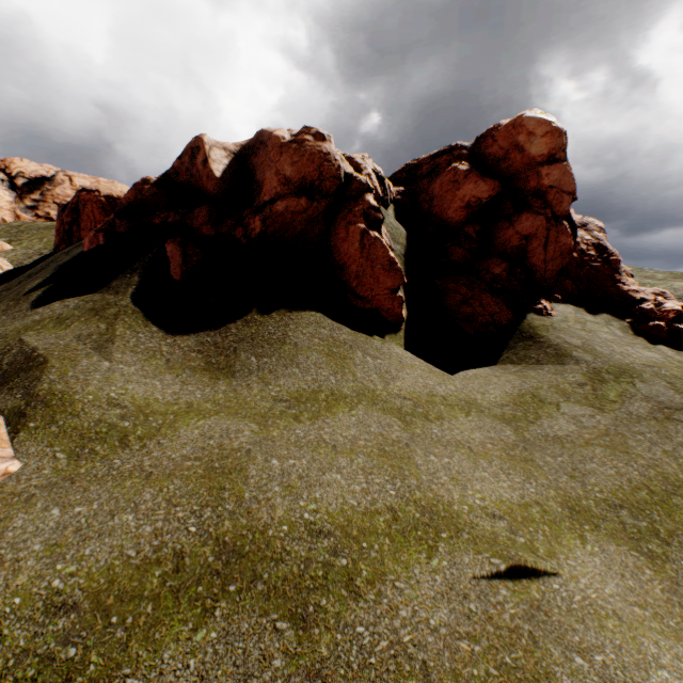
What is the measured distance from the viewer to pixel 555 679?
12.5 feet

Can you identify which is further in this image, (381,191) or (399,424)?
(381,191)

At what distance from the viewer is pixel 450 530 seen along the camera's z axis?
517cm

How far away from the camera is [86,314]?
8445 mm

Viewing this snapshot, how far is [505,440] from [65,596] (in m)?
8.04

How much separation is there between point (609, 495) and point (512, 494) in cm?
241

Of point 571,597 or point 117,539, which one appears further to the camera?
point 571,597

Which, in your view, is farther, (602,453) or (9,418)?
(602,453)

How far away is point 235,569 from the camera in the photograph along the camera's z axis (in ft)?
14.1

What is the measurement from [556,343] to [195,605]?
12768 mm

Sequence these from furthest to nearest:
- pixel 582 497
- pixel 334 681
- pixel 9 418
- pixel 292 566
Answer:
pixel 582 497 > pixel 9 418 > pixel 292 566 > pixel 334 681

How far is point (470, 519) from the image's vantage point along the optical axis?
555 centimetres

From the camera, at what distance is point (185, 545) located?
4461mm

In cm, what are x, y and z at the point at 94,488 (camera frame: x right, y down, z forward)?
(-367, 218, 507)

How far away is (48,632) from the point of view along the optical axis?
3658mm

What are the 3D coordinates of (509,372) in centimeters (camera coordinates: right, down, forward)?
(558, 104, 1133)

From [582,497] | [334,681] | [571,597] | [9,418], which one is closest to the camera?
[334,681]

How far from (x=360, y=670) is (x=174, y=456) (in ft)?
13.0

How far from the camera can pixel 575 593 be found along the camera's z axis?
16.0ft

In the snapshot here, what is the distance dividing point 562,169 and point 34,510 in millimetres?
19449

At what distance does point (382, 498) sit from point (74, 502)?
4.51 m

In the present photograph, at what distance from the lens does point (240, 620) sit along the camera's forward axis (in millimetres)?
3902

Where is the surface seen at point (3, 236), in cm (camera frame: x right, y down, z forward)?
(-3020, -940, 3053)
